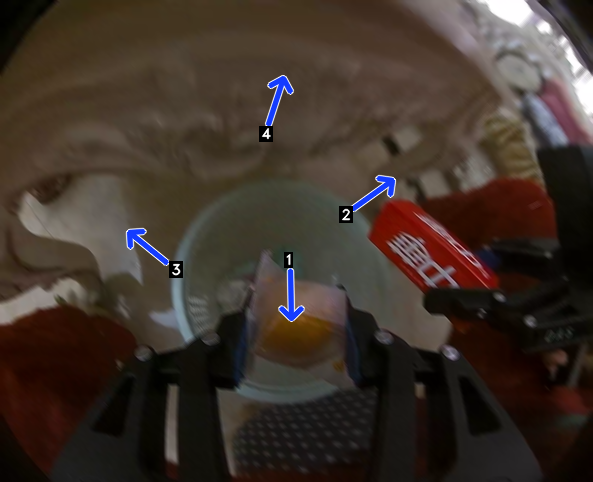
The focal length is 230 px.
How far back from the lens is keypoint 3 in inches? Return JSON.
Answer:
{"answer_in": 15.6}
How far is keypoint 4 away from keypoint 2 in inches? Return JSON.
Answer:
{"answer_in": 16.8}
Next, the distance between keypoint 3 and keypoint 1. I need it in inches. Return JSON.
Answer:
{"answer_in": 18.8}
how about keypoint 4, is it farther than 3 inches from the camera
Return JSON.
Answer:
{"answer": true}
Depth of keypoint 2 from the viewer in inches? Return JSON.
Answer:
{"answer_in": 18.7}
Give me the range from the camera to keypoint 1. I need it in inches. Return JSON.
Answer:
{"answer_in": 3.4}
